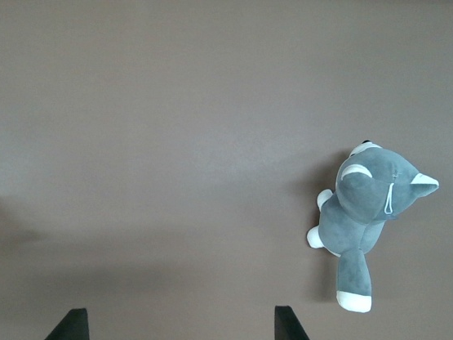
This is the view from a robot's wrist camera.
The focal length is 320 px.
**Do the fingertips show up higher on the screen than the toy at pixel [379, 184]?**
No.

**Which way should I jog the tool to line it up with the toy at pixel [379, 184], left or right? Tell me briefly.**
Right, judging by the image.

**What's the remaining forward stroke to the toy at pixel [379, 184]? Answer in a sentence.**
That'd be 294 mm.

